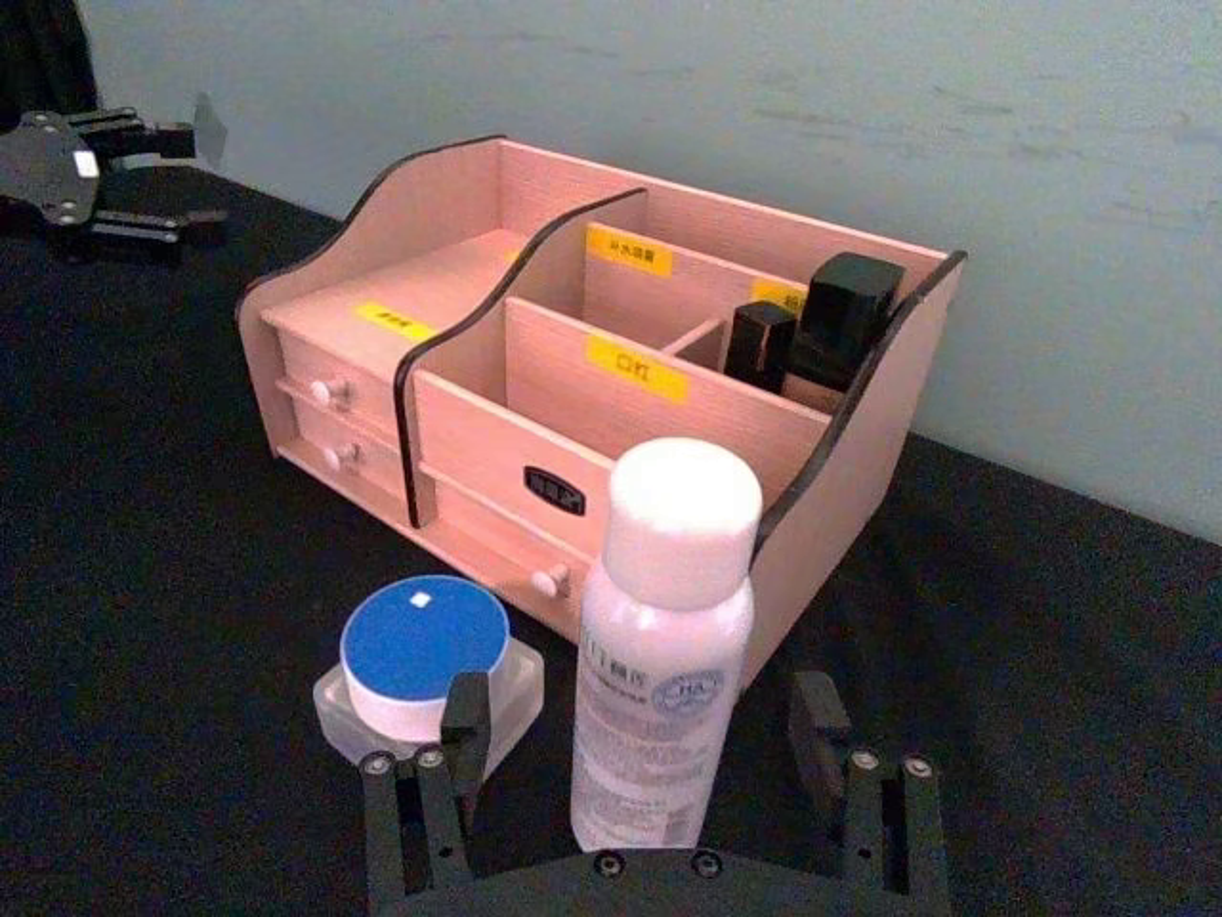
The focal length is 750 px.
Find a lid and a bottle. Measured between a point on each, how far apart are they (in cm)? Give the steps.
Lid: pixel (684, 495), depth ≈ 16.4 cm
Bottle: pixel (669, 612), depth ≈ 17.2 cm
Gap across the image ≈ 2.7 cm
Depth gap = 17.2 - 16.4 = 0.8 cm
Distance = √(gap across the image² + depth gap²) = √(2.7² + 0.8²) = 2.8 cm
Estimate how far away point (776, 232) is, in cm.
36.7
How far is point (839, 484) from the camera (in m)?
0.289
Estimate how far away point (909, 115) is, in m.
0.397
